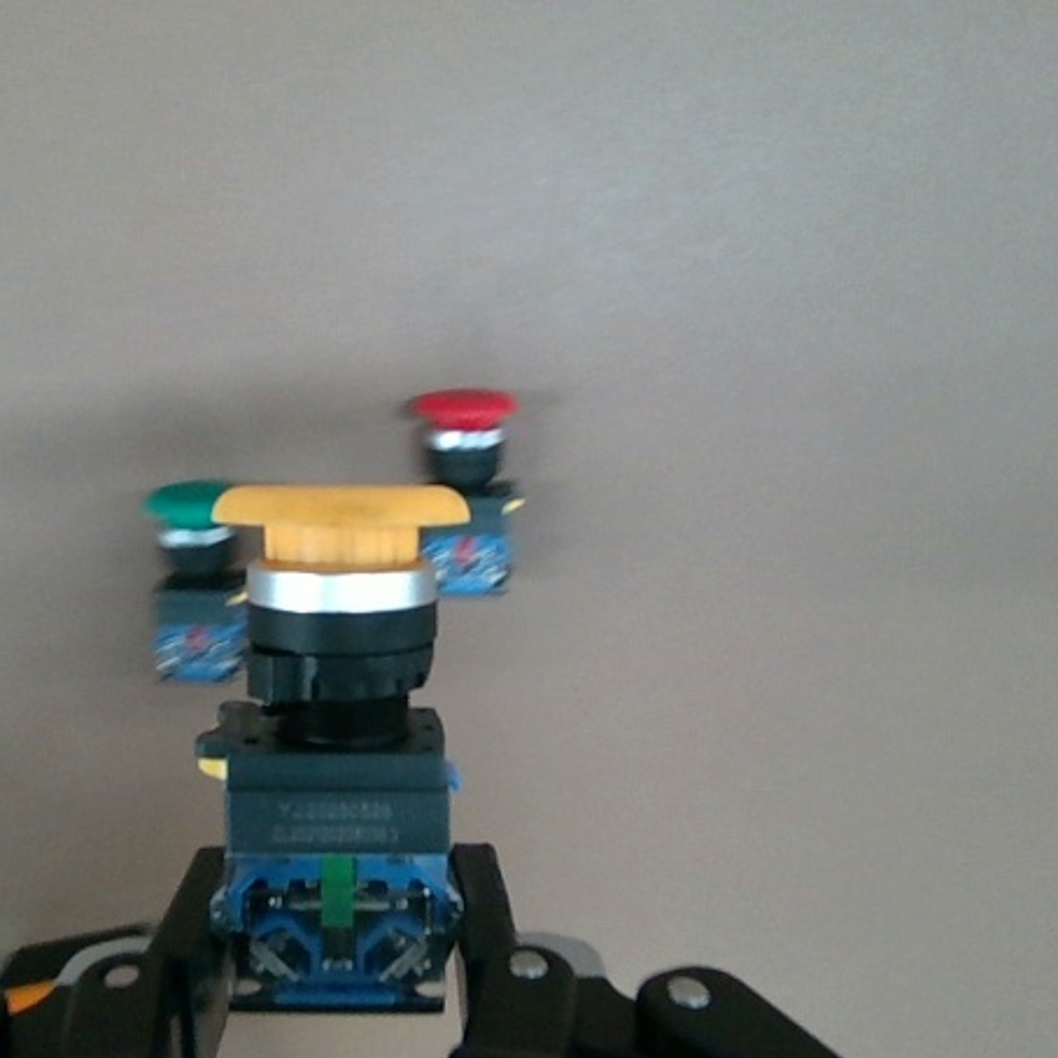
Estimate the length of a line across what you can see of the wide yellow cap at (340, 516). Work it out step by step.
True span ~ 1.4 cm
Edge pixels: (340, 485), (340, 569)
Span in the image = 569 - 485 = 84 px
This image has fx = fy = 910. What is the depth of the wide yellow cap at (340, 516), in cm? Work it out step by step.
Depth = focal length * true span / span in the image = 910 * 1.4 / 84 = 15.2 cm
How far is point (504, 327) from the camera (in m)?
0.356
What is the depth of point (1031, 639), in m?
0.386
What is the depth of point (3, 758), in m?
0.417
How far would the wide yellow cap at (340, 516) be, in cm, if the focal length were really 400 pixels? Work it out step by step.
Depth = focal length * true span / span in the image = 400 * 1.4 / 84 = 6.7 cm
